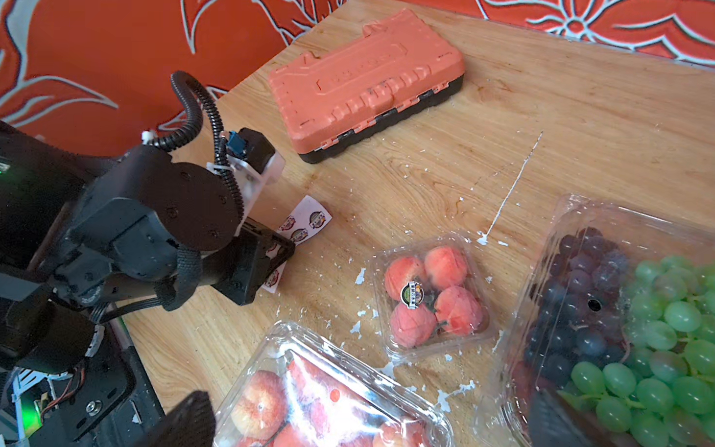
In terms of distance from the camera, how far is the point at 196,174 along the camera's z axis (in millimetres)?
227

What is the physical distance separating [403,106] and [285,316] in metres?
0.305

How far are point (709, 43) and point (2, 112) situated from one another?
1005 mm

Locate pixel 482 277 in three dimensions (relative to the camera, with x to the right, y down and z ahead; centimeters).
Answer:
(12.8, 5.1, 32.9)

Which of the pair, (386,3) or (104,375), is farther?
(386,3)

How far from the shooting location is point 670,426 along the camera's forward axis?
0.194 metres

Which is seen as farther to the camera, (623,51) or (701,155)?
(623,51)

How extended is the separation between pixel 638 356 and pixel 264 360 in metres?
0.275

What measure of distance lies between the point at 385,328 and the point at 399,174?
196 mm

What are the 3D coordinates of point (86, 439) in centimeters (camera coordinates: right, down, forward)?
(-27.8, 20.8, 35.5)

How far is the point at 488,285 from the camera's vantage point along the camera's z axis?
0.331m

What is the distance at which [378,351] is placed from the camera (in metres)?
0.324

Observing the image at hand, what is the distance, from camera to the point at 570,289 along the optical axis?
0.810ft

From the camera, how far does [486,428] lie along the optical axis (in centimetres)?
26.9

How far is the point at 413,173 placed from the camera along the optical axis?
0.435 meters

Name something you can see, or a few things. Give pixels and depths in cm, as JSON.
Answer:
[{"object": "round sticker", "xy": [412, 293], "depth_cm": 30.2}]

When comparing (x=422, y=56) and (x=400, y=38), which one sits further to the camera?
(x=400, y=38)

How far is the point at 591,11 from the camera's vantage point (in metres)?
0.485
